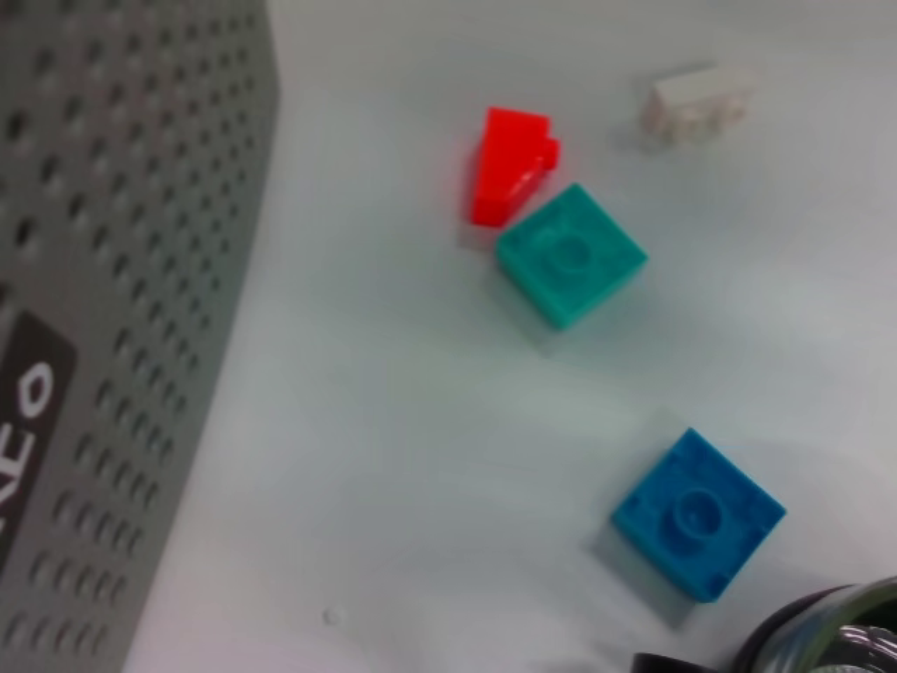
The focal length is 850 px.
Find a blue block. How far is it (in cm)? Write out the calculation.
Pixel: (695, 515)
Edges: (656, 565), (739, 470)
Size in pixels = sqrt((739 - 656)^2 + (565 - 470)^2) = 126 px
Actual size: about 3.3 cm
Distance from the camera = focal length * actual size / size in pixels = 850 * 3.3 / 126 = 22.3 cm
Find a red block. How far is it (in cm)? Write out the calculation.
Pixel: (519, 153)
Edges: (509, 217), (526, 112)
Size in pixels = sqrt((526 - 509)^2 + (217 - 112)^2) = 106 px
Actual size: about 3.3 cm
Distance from the camera = focal length * actual size / size in pixels = 850 * 3.3 / 106 = 26.5 cm
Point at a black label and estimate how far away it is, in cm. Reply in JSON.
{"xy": [38, 361], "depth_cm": 12.8}
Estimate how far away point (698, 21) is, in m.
0.294
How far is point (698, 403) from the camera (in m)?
0.244
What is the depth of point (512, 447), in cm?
23.7
